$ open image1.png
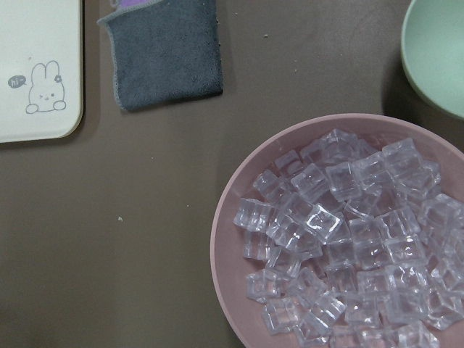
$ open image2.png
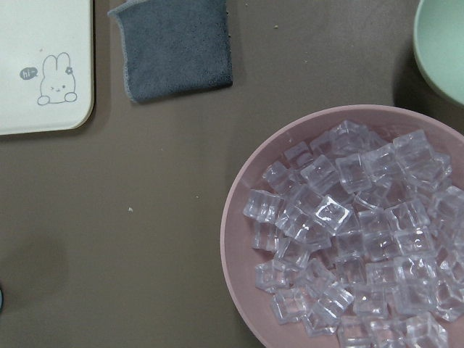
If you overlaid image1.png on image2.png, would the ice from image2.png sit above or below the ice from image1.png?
Above.
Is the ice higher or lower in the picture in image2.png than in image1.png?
Higher.
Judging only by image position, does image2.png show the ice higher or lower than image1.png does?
Higher.
